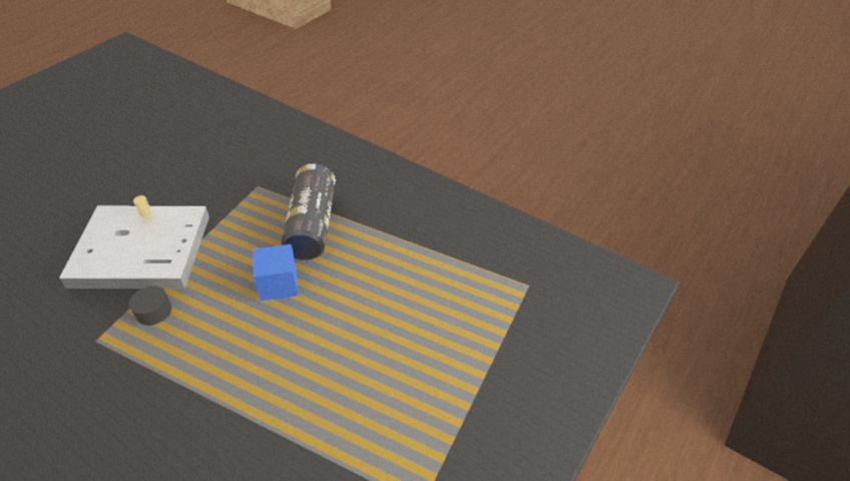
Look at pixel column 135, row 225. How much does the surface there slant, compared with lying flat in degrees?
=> 0
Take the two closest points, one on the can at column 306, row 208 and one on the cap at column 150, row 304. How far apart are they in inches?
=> 5.6
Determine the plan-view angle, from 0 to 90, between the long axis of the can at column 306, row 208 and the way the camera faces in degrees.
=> 1
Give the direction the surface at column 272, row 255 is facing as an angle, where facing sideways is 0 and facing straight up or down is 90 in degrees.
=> 90
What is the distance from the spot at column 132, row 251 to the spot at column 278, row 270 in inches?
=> 7.8
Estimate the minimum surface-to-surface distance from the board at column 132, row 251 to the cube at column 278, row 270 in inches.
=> 3.4
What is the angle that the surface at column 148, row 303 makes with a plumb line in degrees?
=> 90
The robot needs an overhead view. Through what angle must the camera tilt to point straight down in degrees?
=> 44
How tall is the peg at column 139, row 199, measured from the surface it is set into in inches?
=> 0.9
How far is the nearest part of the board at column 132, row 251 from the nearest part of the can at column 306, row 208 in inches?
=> 4.4
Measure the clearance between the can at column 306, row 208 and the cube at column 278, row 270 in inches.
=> 0.4
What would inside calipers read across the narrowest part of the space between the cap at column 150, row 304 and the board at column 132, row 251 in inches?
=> 0.6
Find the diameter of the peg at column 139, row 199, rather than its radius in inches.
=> 0.6
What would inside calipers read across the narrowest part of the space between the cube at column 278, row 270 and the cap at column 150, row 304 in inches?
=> 4.0
